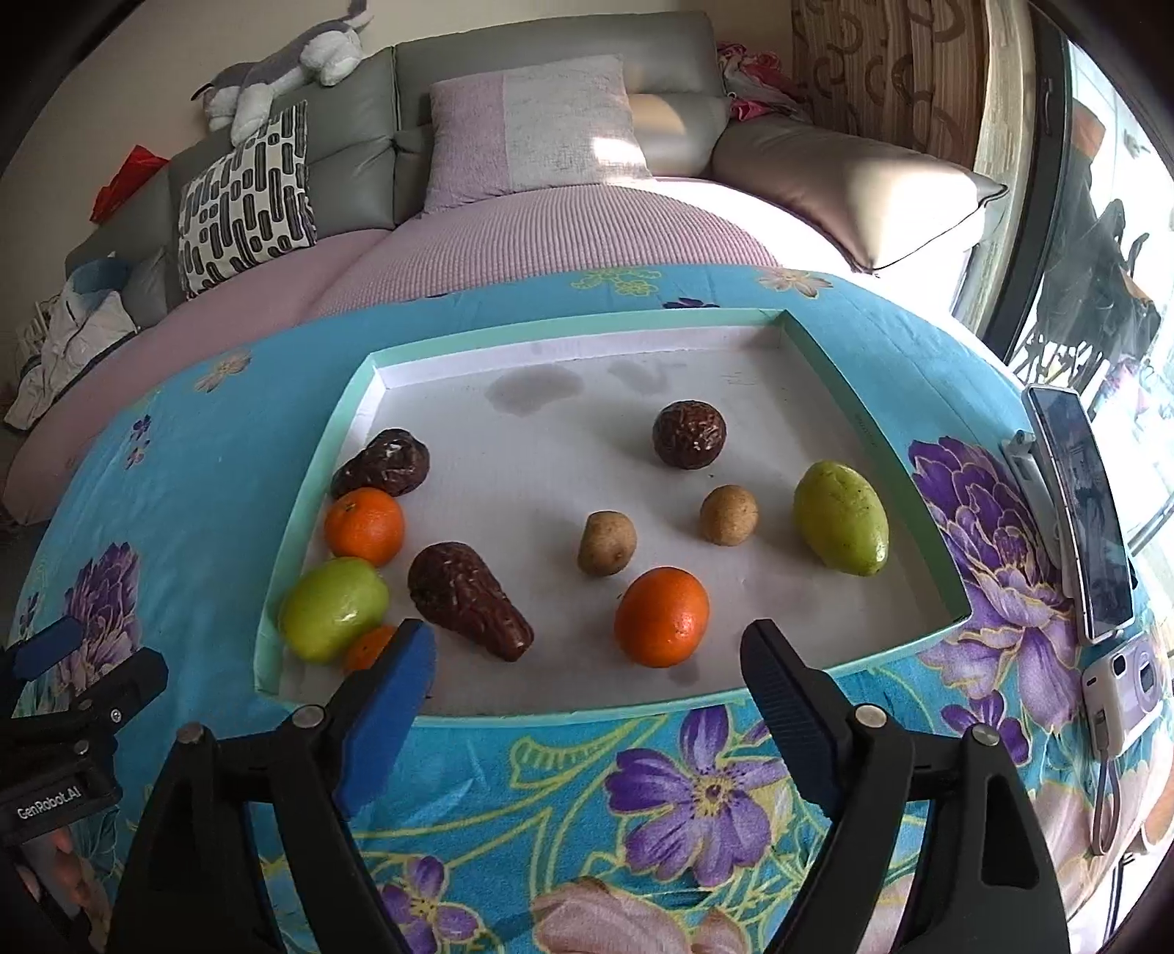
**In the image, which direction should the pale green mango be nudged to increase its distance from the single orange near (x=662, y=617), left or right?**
right

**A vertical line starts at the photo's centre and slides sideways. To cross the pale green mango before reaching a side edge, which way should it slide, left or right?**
right

